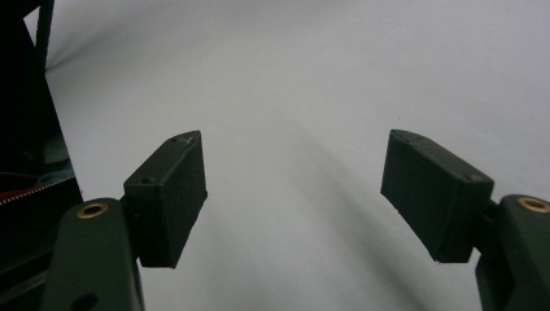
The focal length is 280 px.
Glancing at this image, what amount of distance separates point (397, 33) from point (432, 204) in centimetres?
15.4

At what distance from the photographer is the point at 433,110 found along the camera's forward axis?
15.5 cm

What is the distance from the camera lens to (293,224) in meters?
0.147

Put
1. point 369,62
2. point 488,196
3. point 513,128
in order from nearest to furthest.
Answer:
1. point 488,196
2. point 513,128
3. point 369,62

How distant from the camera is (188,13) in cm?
29.0

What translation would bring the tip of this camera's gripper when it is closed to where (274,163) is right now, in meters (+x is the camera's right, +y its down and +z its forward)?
(-0.009, -0.001, 0.057)

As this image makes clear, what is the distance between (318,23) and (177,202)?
0.635 feet

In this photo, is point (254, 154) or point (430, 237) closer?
point (430, 237)

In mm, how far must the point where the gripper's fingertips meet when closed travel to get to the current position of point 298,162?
53

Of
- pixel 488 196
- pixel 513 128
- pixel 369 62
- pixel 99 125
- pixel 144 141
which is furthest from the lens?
pixel 99 125

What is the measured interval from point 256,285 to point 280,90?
0.413 ft

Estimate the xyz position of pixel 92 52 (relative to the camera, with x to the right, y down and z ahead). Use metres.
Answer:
(-0.203, -0.115, 0.313)

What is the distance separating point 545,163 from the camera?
0.126m

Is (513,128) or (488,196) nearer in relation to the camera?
(488,196)

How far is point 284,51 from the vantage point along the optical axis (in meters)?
0.217

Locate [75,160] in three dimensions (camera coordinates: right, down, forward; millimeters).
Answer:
(-163, 4, 229)

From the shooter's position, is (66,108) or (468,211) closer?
(468,211)

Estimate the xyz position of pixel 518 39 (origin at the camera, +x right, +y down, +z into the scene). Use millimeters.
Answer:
(140, -67, 161)

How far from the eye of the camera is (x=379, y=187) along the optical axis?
143 millimetres

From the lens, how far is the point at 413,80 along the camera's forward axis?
0.552 ft

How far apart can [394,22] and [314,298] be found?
0.608 feet

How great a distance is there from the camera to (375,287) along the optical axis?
12.2 cm

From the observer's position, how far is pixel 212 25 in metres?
0.266

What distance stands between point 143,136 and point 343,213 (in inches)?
6.36

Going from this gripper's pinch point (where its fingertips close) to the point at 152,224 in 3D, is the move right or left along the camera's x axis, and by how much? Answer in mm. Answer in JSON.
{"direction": "left", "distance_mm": 40}

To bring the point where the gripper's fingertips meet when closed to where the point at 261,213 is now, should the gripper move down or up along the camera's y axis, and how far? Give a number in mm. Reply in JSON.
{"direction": "down", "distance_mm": 26}

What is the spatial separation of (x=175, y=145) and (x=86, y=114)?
221 mm
